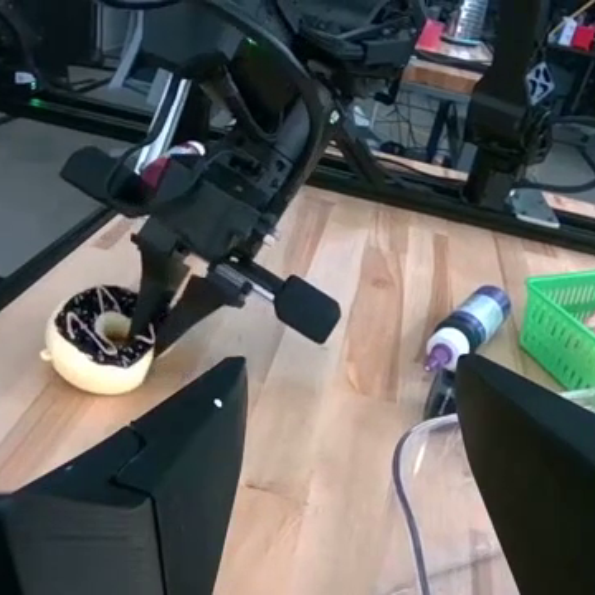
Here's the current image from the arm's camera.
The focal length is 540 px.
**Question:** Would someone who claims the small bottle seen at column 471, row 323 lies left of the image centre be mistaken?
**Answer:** Yes

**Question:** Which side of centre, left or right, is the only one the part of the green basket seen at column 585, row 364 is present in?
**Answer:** Right

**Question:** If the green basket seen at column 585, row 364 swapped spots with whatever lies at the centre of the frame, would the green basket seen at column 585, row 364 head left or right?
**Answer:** Left

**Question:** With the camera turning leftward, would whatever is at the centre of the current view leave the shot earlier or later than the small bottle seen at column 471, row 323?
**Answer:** Later

